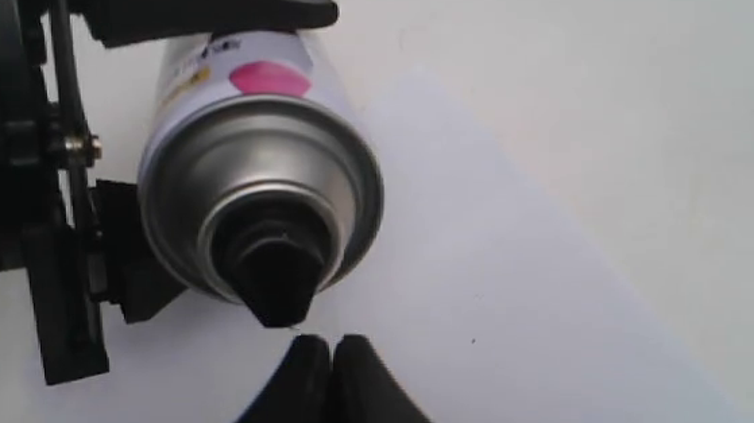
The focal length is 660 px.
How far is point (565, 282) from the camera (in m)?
0.225
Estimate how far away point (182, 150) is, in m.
0.145
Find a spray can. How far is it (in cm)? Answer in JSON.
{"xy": [261, 182], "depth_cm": 14.2}
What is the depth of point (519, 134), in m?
0.256
